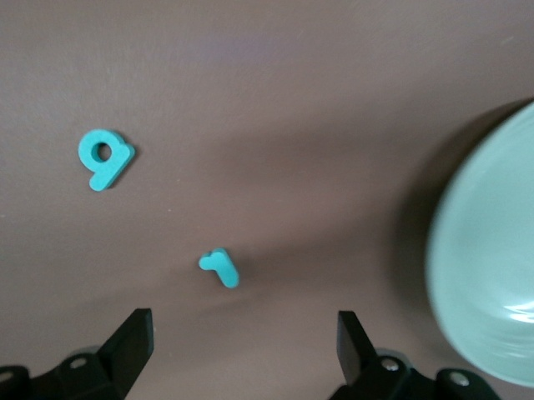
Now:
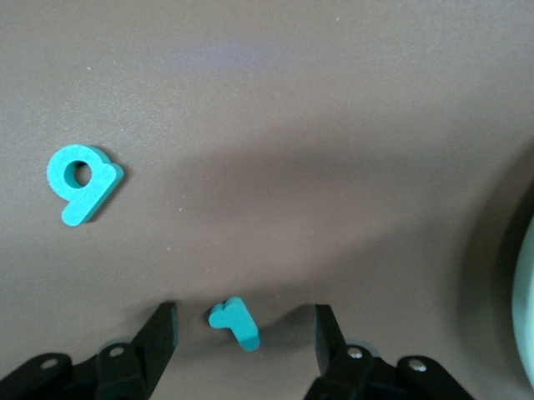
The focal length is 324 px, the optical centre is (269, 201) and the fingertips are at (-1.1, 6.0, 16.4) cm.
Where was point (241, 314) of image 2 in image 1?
[223, 259]
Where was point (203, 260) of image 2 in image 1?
[195, 219]
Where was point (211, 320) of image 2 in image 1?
[200, 263]
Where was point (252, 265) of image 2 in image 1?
[233, 223]
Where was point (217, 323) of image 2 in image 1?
[205, 266]
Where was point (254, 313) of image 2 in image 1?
[235, 260]
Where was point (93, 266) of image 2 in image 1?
[112, 221]
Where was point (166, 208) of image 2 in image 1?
[167, 179]
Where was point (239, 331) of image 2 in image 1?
[222, 273]
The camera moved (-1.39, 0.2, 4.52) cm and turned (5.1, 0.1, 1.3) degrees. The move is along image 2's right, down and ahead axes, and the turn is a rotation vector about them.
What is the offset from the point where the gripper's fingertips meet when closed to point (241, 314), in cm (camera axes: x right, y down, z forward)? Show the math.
Same point in image 1: (223, 259)
Lens distortion: small
With the camera's turn undone = (223, 259) rotated by (-5.1, -0.1, -1.3) degrees = (223, 290)
Disparity in y = 290 - 314 = -24 px
Pixels from centre = 290 - 201 = 89 px
Depth = (focal length * move down - pixels from centre * move ahead) / disparity = (324 * 0.2 - 89 * 4.52) / (-24) = (64.8 - 402.28) / (-24) = -337.48 / (-24) = 14.1 cm
Right of the camera = (x - centre x) * depth / focal length = (241 - 269) * 14.1 / 324 = -1.2 cm
Down from the camera = (y - centre y) * depth / focal length = (314 - 201) * 14.1 / 324 = 4.9 cm
Offset = (right, down, depth) - fingertips = (-1.2, 4.9, 14.1) - (-1.1, 6.0, 16.4) = (-0.1, -1.1, -2.3) cm
Between the fingers? maybe
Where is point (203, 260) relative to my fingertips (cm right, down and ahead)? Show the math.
Same point in image 1: (195, 219)
Lens distortion: small
With the camera's turn undone = (195, 219) rotated by (-5.1, -0.1, -1.3) degrees = (194, 250)
Disparity in y = 250 - 260 = -10 px
Pixels from centre = 250 - 201 = 49 px
Depth = (focal length * move down - pixels from centre * move ahead) / disparity = (324 * 0.2 - 49 * 4.52) / (-10) = (64.8 - 221.48) / (-10) = -156.68 / (-10) = 15.7 cm
Right of the camera = (x - centre x) * depth / focal length = (203 - 269) * 15.7 / 324 = -3.2 cm
Down from the camera = (y - centre y) * depth / focal length = (260 - 201) * 15.7 / 324 = 2.9 cm
Offset = (right, down, depth) - fingertips = (-3.2, 2.9, 15.7) - (-1.1, 6.0, 16.4) = (-2.1, -3.1, -0.7) cm
Between the fingers? no
